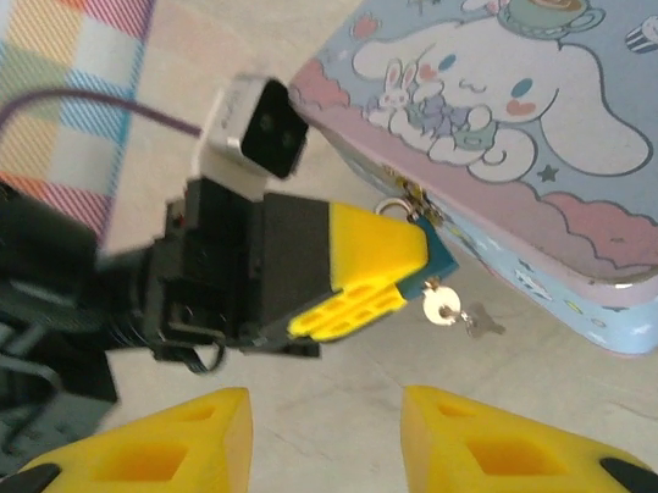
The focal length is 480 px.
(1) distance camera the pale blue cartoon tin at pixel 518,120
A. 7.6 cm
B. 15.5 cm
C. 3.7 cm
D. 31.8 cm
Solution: B
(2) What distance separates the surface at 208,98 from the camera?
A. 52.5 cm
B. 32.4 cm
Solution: A
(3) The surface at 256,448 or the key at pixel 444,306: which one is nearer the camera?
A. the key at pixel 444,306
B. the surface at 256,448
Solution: A
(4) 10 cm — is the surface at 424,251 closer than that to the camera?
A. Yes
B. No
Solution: B
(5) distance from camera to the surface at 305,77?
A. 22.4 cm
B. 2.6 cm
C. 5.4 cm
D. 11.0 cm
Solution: A
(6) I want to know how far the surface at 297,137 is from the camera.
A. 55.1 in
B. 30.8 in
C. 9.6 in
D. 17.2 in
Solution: C
